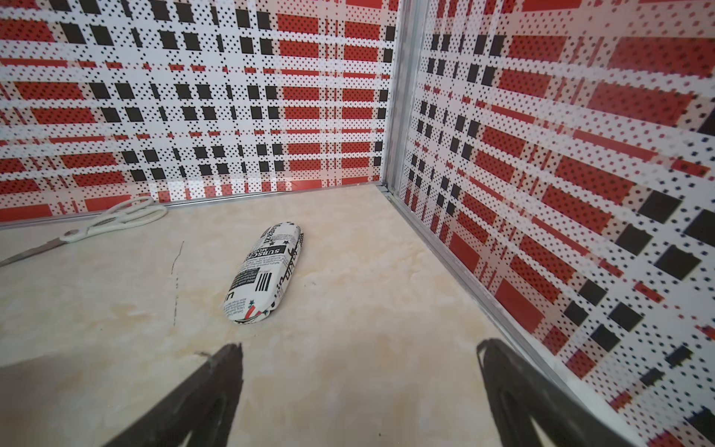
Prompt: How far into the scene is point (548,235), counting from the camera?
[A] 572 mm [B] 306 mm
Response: B

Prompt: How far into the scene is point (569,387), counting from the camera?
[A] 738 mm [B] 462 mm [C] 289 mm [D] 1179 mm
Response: C

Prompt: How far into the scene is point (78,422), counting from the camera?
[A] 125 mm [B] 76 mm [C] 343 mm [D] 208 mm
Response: D

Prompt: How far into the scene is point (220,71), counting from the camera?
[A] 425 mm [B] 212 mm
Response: A

